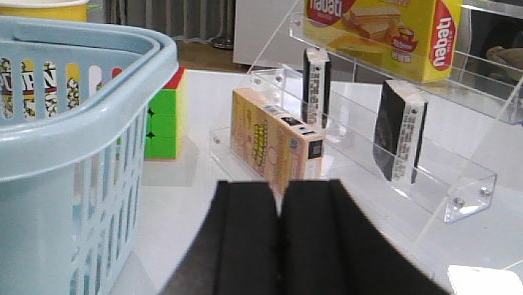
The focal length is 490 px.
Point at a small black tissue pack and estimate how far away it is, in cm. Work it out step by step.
Pixel: (400, 131)
Edge pixels: (391, 180), (407, 82)
Span in the image = sqrt((407 - 391)^2 + (180 - 82)^2) = 99 px
Actual span: about 8.6 cm
Distance from the camera = focal length * actual span / span in the image = 490 * 8.6 / 99 = 42.6 cm
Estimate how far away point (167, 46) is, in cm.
37.2
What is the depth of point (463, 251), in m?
0.463
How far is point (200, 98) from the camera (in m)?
0.801
